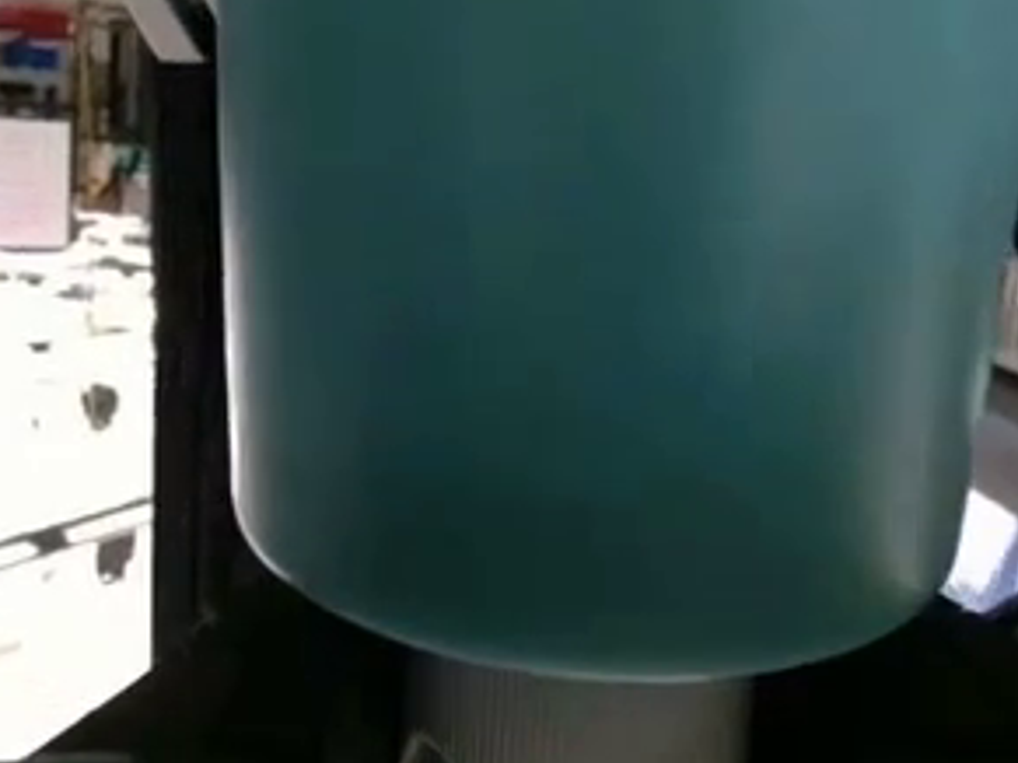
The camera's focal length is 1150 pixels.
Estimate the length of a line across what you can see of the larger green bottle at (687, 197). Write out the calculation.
True span ≈ 5.1 cm
Opposite edges: (225, 197), (1016, 197)
Apparent span = 1016 − 225 = 791 px
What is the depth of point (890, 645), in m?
0.073
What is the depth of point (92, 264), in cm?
489.3
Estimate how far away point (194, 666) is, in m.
0.069
